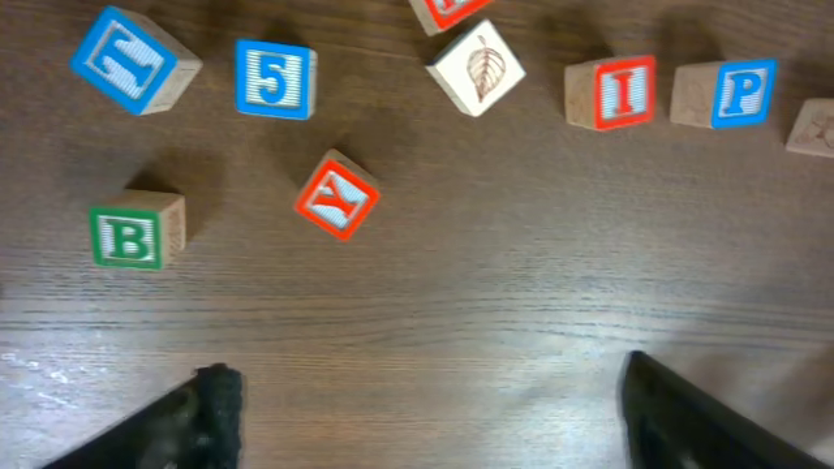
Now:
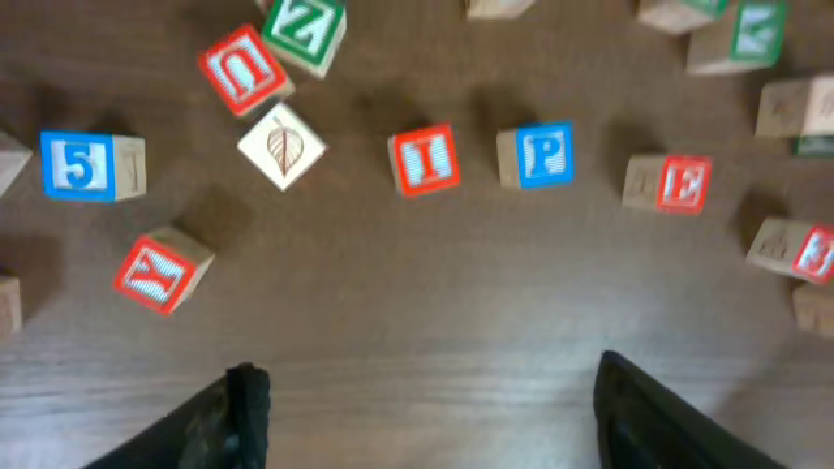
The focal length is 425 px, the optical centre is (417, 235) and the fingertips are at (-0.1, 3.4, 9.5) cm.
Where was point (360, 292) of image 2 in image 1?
[512, 227]
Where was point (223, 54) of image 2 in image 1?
out of view
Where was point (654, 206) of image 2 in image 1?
[830, 154]
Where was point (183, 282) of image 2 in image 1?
[363, 210]
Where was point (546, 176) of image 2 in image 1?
[739, 116]
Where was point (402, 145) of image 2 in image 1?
[602, 75]
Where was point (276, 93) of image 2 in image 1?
[483, 7]
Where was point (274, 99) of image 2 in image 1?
[479, 15]
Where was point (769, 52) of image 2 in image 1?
out of view
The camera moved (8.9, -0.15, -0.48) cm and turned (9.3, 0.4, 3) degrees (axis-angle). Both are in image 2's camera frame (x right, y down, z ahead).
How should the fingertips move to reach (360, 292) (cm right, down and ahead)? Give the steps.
Match in image 1: (512, 227)
Lens distortion: small
Without the rotation = (512, 227) rotated by (-9.3, -0.4, -3) degrees = (511, 291)
Disparity in x = 511 − 360 = 151 px
Pixels from centre = 511 − 417 = 94 px
Depth = (focal length × move right − pixels from centre × move ahead) / disparity = (425 × 8.9 − 94 × (-0.48)) / 151 = (3782.5 − (-45.12)) / 151 = 3827.62 / 151 = 25.3 cm
Right of the camera = (x − centre x) × depth / focal length = (360 − 417) × 25.3 / 425 = -3.4 cm
Down from the camera = (y − centre y) × depth / focal length = (292 − 235) × 25.3 / 425 = 3.4 cm
From the fingertips = (right, down, depth) − fingertips = (-3.4, 3.4, 25.3) − (-0.1, 3.4, 9.5) = (-3.3, 0.0, 15.8) cm
Between the fingers? no
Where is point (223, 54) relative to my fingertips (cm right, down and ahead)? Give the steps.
Match in image 1: out of view, so can't triangulate
Estimated depth ≈ 19.1 cm
Right of the camera = (x − centre x) × depth / focal length = (223 − 417) × 19.1 / 425 = -8.7 cm
Down from the camera = (y − centre y) × depth / focal length = (54 − 235) × 19.1 / 425 = -8.1 cm
From the fingertips = (right, down, depth) − fingertips = (-8.7, -8.1, 19.1) − (-0.1, 3.4, 9.5) = (-8.6, -11.5, 9.6) cm
Between the fingers? no
